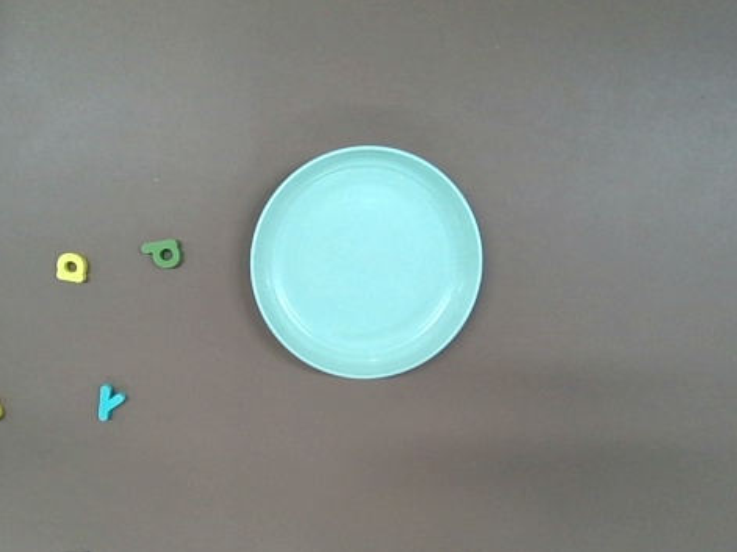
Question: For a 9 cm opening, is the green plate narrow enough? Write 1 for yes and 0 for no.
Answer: 0

